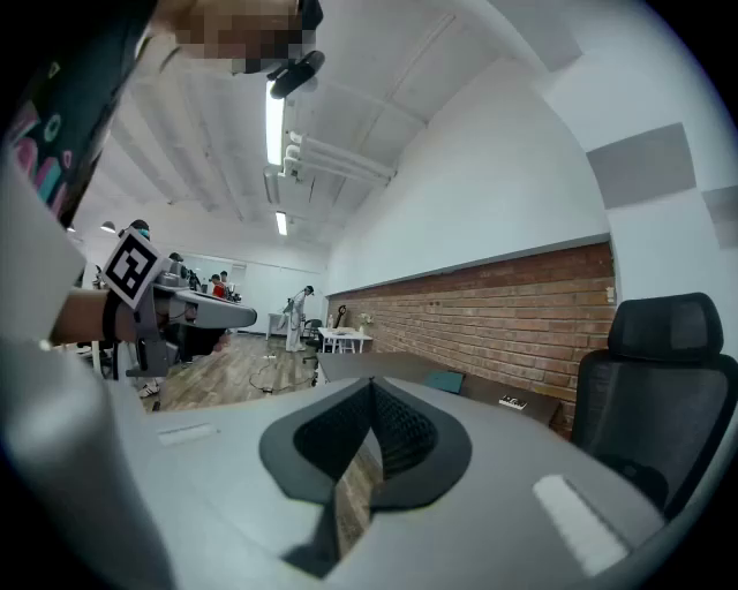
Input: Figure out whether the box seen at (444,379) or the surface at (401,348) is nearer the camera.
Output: The box seen at (444,379)
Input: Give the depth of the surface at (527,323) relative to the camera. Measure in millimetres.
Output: 668 millimetres
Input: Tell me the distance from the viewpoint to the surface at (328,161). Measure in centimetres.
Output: 174 centimetres
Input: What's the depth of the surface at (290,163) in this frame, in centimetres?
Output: 187 centimetres
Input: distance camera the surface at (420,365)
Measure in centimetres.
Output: 110 centimetres
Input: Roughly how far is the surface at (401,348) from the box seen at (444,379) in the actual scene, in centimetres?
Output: 93 centimetres
